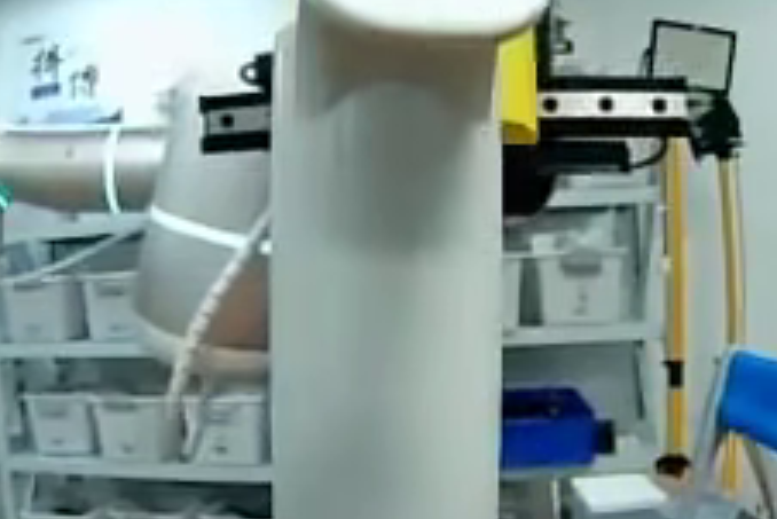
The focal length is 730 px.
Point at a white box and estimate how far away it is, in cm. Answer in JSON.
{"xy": [582, 283], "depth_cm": 214.0}
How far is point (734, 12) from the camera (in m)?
2.555
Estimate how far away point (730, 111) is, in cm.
203.5
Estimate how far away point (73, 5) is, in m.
2.875
